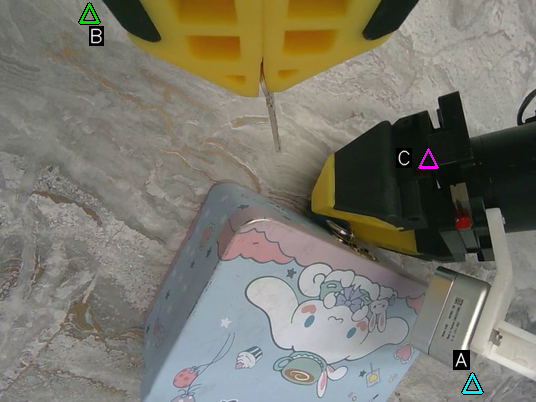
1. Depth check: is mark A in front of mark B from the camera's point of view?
No.
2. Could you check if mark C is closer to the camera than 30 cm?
Yes.
